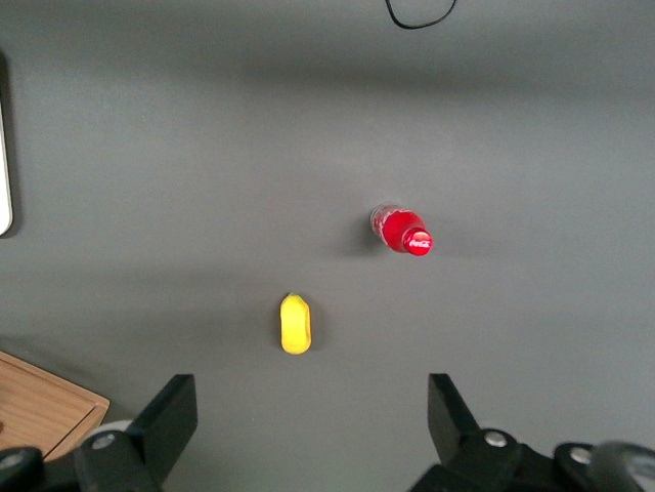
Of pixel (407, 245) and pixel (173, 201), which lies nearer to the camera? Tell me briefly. Pixel (407, 245) is in front.
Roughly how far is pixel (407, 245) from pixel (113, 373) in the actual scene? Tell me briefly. It's about 48.9 cm.
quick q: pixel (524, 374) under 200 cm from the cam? yes
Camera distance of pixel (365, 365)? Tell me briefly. That's 63.8 cm.
